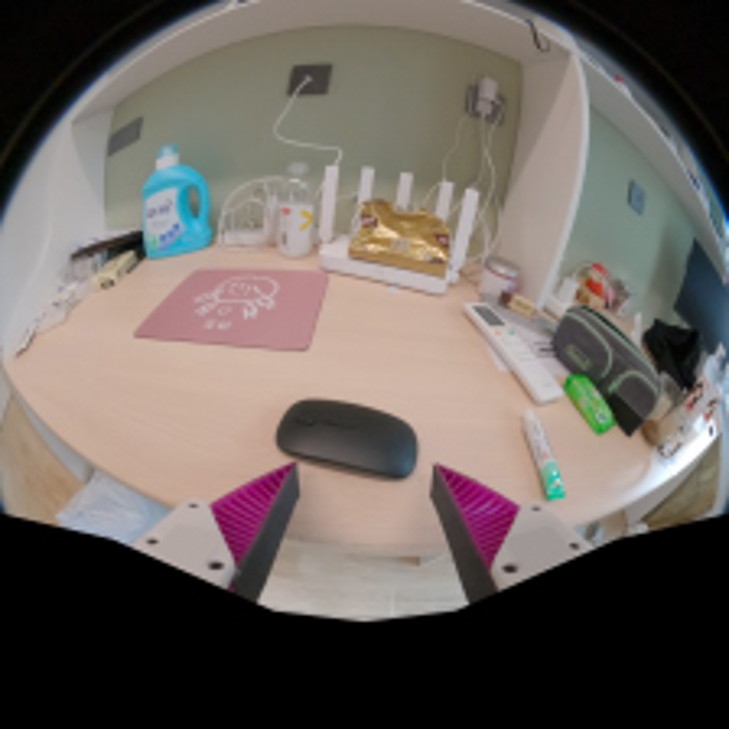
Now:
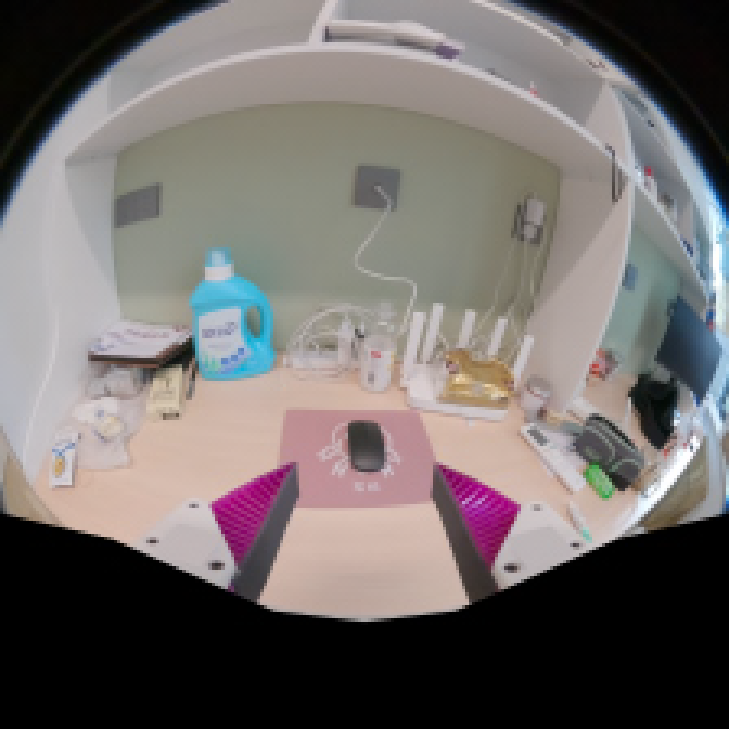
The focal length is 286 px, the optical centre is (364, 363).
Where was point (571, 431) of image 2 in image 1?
[548, 330]
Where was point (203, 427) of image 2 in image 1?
[125, 289]
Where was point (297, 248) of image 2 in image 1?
[238, 138]
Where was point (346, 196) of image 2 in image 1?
[282, 91]
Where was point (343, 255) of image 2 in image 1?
[278, 137]
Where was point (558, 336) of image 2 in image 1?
[529, 214]
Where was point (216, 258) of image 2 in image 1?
[165, 152]
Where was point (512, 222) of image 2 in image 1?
[463, 100]
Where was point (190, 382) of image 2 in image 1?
[134, 261]
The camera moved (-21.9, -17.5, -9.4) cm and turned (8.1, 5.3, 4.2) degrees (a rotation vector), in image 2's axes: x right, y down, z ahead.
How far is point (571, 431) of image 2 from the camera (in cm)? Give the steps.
In image 1: (548, 330)
Lens distortion: too large to triangulate
Estimated depth ≈ 51.8 cm
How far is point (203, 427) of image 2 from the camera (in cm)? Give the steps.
In image 1: (125, 289)
Lens distortion: too large to triangulate
Estimated depth ≈ 45.4 cm
